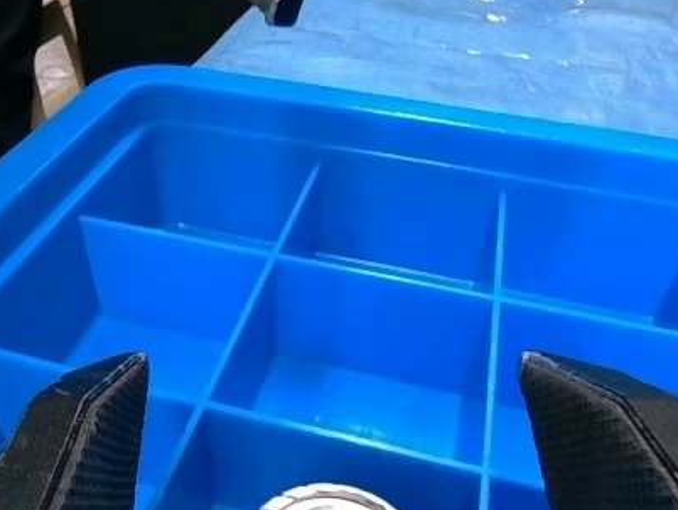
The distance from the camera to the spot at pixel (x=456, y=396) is 178 millimetres.
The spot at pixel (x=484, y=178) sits 190 millimetres from the camera.
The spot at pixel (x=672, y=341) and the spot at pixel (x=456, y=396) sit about 52 millimetres from each other.
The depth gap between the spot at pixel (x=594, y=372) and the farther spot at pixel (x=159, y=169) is 113 millimetres.
